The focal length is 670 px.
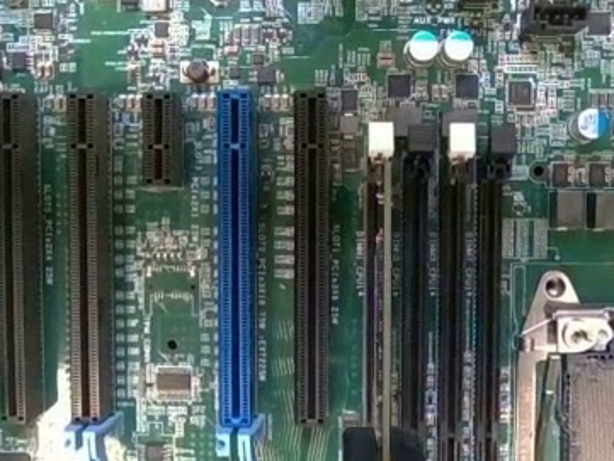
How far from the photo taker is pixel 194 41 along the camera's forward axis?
0.619 ft

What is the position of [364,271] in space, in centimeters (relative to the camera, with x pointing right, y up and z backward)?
(1.6, -1.1, -18.6)

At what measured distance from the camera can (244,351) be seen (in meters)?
0.181

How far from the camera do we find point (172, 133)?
0.183 m

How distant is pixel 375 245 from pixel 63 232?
8.8cm

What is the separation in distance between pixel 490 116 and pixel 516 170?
0.055 feet

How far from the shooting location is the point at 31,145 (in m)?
0.188

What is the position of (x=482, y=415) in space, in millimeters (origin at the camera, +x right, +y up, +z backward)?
(49, -52, -184)

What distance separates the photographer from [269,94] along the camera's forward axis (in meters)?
0.188

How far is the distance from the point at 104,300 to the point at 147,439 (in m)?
0.042

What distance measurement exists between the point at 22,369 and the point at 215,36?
106 mm

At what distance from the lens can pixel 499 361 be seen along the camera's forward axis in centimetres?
18.3

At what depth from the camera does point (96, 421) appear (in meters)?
0.183

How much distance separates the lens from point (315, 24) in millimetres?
187

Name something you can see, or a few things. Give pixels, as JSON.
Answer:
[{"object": "ram", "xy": [386, 307]}]
